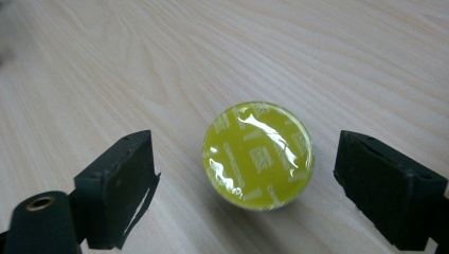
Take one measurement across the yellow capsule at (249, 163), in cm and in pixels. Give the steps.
Real size ≈ 5.2 cm
Endpoints: (220, 193), (295, 118)
Size in the image = √((295 - 220)² + (193 - 118)²) = 106 px
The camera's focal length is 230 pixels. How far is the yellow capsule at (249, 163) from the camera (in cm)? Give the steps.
Distance = focal length · real size / size in the image = 230 · 5.2 / 106 = 11.3 cm
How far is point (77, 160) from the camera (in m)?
0.16
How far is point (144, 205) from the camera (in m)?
0.14
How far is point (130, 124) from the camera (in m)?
0.17
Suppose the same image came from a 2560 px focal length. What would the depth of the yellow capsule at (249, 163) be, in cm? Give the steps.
Distance = focal length · real size / size in the image = 2560 · 5.2 / 106 = 125.6 cm
